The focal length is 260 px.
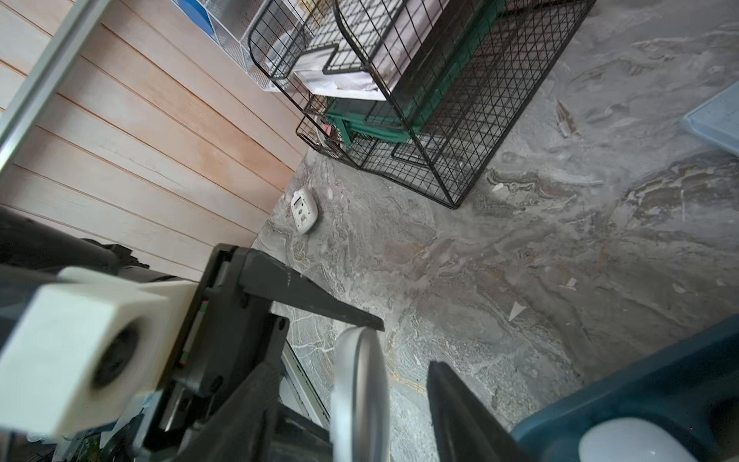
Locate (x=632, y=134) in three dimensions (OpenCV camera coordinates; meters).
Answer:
(0.258, -0.081, 0.239)

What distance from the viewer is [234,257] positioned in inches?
5.49

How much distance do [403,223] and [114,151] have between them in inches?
22.76

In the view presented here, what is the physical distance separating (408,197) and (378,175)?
72 millimetres

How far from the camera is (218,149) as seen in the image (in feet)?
1.99

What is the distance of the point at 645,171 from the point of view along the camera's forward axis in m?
0.22

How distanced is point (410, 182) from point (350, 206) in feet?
0.39

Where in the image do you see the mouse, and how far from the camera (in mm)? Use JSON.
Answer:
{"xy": [360, 392], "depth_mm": 97}

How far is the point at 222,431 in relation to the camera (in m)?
0.07

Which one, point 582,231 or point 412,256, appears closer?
point 582,231

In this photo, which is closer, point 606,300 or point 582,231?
point 606,300

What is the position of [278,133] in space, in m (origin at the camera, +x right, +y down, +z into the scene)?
(-0.196, -0.228, 0.666)

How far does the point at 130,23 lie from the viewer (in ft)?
1.55

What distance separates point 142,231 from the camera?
57.4 centimetres

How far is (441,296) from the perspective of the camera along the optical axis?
295 mm

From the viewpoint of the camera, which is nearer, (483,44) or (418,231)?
(418,231)

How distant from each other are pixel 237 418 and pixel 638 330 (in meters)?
0.27

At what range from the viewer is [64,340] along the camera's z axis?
0.07 m
